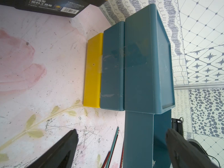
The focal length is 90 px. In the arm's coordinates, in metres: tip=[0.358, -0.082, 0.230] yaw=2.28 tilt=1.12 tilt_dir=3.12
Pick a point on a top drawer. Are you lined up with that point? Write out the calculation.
Top drawer: at (139, 137)
Spot straight below the gripper: (47, 121)
Offset right in the image ≈ 0.088 m
Offset up in the image ≈ -0.024 m
Image right, in the arm's axes = (cos(yaw), sin(yaw)) = (cos(2.28), sin(2.28)) = (-0.651, 0.759)
Image up, in the arm's axes = (-sin(yaw), cos(yaw)) = (-0.759, -0.651)
Move = offset right * image right + offset up * image up = 0.088 * (-0.651, 0.759) + (-0.024) * (-0.759, -0.651) = (-0.039, 0.082) m
New position = tip + move = (0.358, -0.082) + (-0.039, 0.082) = (0.319, 0.000) m
Length of the move = sqrt((-0.039)^2 + 0.082^2) = 0.091 m
Lined up (within 0.02 m)? 0.091 >= 0.02, so no
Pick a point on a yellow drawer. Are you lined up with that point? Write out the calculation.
Yellow drawer: at (93, 69)
Spot straight below the gripper: (47, 121)
Offset right in the image ≈ 0.070 m
Offset up in the image ≈ 0.127 m
Image right, in the arm's axes = (cos(yaw), sin(yaw)) = (cos(2.28), sin(2.28)) = (-0.651, 0.759)
Image up, in the arm's axes = (-sin(yaw), cos(yaw)) = (-0.759, -0.651)
Move = offset right * image right + offset up * image up = 0.070 * (-0.651, 0.759) + 0.127 * (-0.759, -0.651) = (-0.142, -0.030) m
New position = tip + move = (0.358, -0.082) + (-0.142, -0.030) = (0.216, -0.112) m
Length of the move = sqrt((-0.142)^2 + (-0.030)^2) = 0.145 m
Lined up (within 0.02 m)? 0.145 >= 0.02, so no
